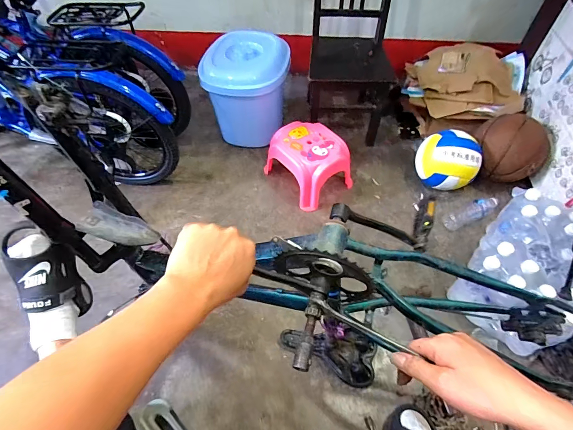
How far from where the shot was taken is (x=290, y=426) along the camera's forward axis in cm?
77.2

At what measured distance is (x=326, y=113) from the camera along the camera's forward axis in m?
1.461

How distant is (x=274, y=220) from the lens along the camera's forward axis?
3.651 feet

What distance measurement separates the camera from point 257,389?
81.6 centimetres

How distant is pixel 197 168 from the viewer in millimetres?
1273

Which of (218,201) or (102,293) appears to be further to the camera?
(218,201)

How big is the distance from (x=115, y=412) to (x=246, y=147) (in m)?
1.173

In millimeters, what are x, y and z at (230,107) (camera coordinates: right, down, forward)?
(-209, -402, 1205)

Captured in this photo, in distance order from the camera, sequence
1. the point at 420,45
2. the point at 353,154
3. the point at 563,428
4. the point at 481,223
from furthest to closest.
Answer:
the point at 420,45
the point at 353,154
the point at 481,223
the point at 563,428

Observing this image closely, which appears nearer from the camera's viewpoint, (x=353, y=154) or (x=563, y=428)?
(x=563, y=428)

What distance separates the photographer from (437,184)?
1120 millimetres

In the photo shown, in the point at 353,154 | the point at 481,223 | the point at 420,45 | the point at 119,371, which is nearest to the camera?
the point at 119,371

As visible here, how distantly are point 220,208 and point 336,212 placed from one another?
70.4 centimetres

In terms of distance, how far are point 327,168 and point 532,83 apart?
89.9 centimetres

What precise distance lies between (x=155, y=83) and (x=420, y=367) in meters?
1.529

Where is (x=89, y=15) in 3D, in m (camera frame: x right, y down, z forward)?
(-0.633, -0.641, 1.041)

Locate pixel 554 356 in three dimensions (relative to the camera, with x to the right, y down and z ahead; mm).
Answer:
(695, 367, 840)

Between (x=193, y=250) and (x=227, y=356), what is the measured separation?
24.37 inches

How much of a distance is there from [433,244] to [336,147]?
45.9 cm

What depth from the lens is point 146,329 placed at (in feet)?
0.876

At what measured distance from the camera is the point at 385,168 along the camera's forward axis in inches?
49.73

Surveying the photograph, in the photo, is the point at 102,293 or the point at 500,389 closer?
the point at 500,389

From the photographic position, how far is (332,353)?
0.815 meters
